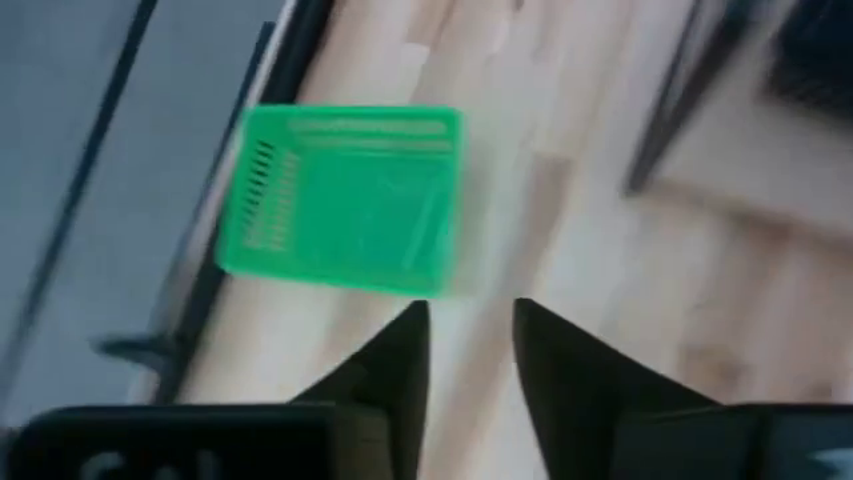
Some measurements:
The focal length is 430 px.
1. Looking down the gripper's axis, how far ahead of the tips is the green basket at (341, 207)?
22 centimetres
2. In the left-right direction, how far is the green basket from the fingers?
8 centimetres left
